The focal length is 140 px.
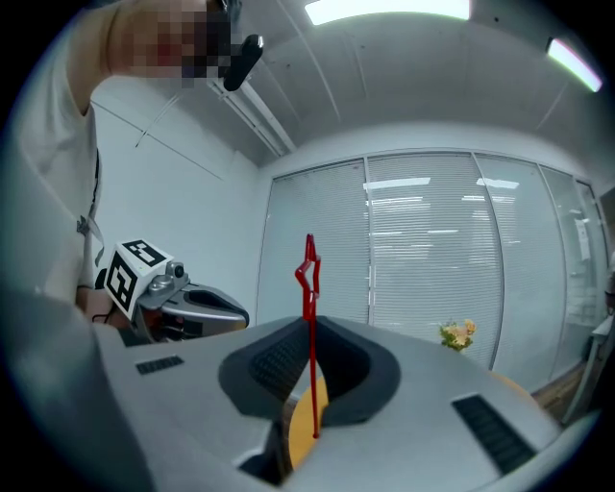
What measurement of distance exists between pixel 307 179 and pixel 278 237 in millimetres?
666

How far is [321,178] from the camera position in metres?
1.341

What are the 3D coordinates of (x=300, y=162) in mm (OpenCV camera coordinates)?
(-99, -897, 1466)

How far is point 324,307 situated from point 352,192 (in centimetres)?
98.0

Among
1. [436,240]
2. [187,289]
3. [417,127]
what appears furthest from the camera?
[417,127]

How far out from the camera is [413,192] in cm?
97.0

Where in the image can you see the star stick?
(308, 317)

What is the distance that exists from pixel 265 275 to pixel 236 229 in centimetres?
57.1

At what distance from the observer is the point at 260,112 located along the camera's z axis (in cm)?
108.3

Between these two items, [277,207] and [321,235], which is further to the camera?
[277,207]

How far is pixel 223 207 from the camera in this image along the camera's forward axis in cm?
128.3

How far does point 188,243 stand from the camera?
97.6 centimetres

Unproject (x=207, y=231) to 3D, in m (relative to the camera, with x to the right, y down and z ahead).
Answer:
(-0.904, -0.119, 1.127)

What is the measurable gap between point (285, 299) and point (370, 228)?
910 mm

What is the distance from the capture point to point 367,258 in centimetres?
102.9

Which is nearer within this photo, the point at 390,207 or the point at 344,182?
the point at 390,207

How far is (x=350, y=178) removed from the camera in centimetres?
122.2

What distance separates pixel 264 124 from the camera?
1.247 meters
